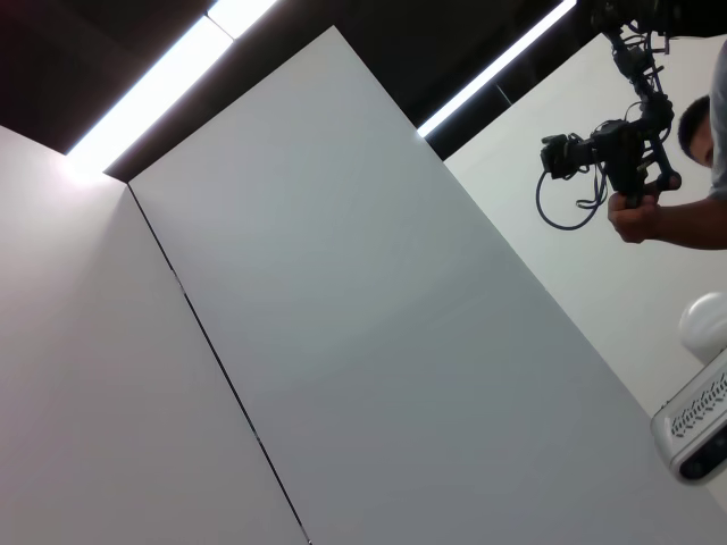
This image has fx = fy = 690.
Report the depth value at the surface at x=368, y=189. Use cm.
Around 107.0 cm
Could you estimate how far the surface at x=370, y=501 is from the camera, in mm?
Around 931 mm
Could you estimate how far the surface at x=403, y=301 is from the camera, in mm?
Around 993 mm
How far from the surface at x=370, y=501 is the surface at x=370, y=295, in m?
Around 0.286 m
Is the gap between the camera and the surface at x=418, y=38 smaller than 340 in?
Yes
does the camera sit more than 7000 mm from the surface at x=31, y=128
No
